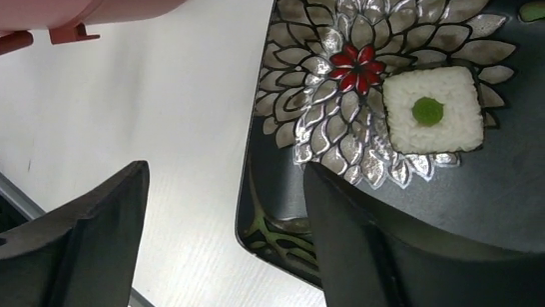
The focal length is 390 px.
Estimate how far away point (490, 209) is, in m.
0.198
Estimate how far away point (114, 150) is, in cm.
34.5
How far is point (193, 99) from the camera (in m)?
0.287
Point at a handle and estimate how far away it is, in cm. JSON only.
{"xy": [9, 42], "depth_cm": 19.2}
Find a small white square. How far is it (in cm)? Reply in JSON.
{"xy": [450, 85], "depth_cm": 17.4}
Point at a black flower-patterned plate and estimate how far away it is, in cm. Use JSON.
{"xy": [355, 20], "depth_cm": 20.6}
